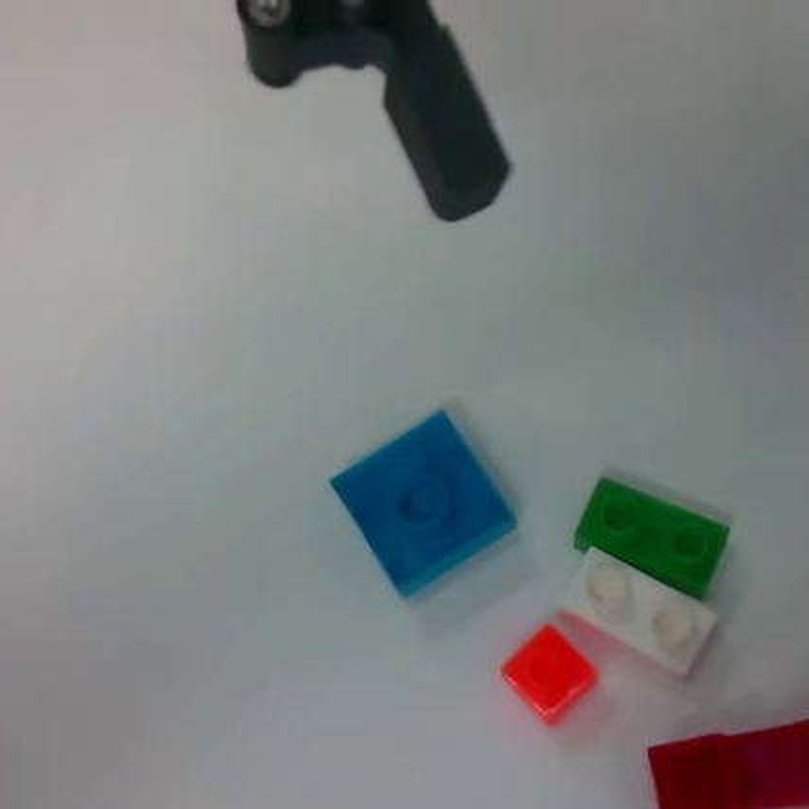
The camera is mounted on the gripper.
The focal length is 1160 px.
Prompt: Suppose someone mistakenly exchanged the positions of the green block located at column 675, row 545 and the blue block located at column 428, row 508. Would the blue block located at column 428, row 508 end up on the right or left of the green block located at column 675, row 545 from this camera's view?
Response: right

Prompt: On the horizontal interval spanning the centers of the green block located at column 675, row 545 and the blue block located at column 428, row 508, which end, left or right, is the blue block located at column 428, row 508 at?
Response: left

